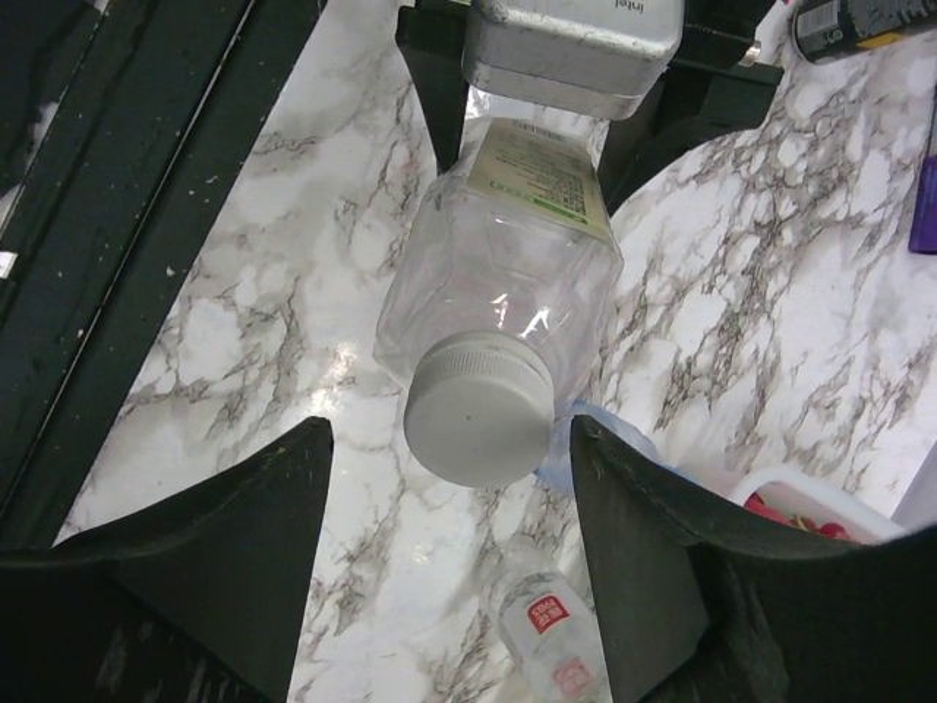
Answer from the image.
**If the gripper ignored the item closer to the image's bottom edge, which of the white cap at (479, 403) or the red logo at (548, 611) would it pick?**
The white cap.

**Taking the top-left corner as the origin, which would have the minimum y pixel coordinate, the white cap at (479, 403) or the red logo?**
The white cap.

